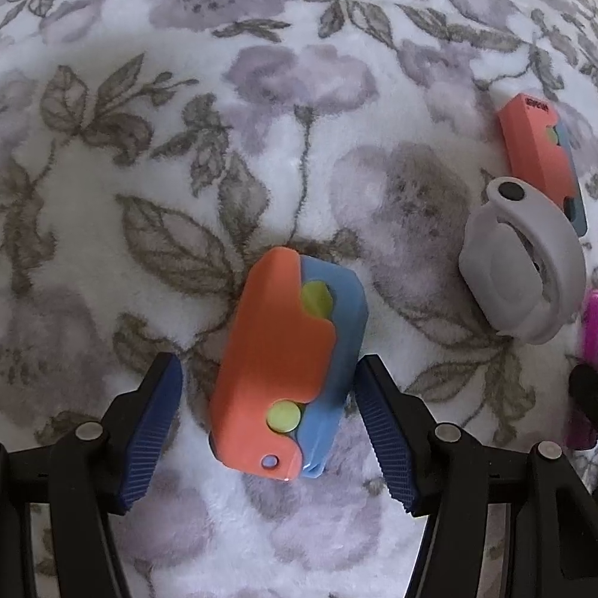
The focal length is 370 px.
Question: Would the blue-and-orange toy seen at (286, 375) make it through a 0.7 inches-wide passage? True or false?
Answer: false

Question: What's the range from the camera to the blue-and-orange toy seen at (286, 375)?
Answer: 4.1 inches

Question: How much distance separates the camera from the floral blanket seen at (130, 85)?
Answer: 5.7 inches

